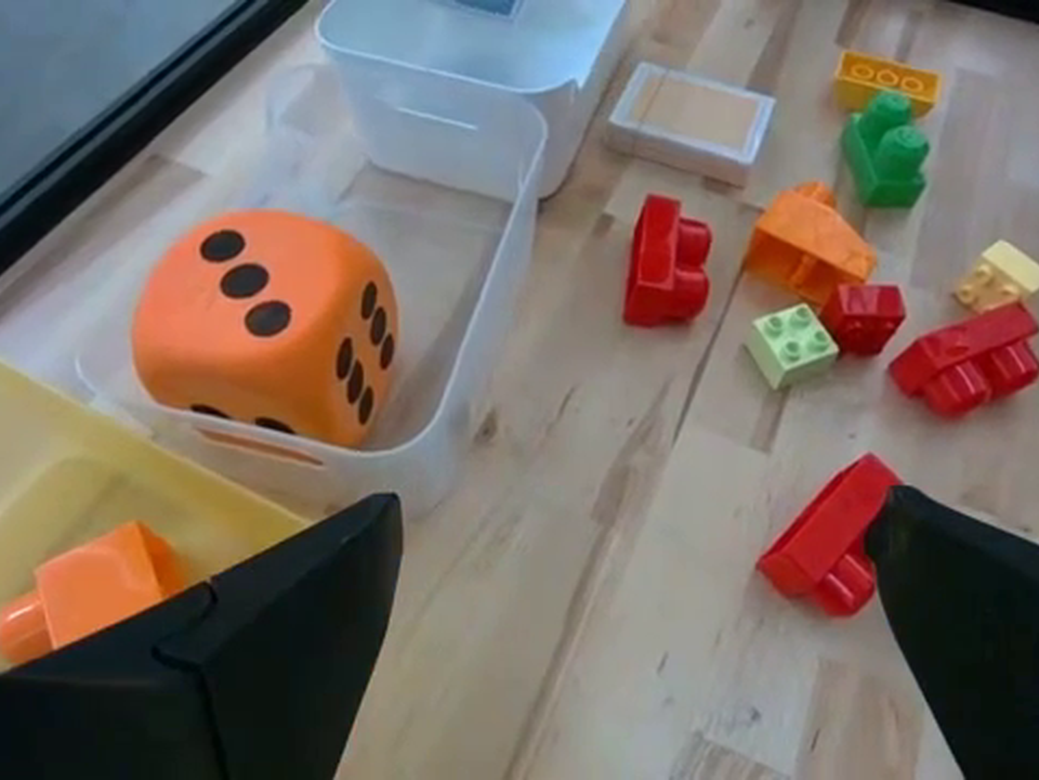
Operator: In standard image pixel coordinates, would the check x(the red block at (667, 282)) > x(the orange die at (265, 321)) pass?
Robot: yes
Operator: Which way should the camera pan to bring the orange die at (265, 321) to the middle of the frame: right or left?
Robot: left
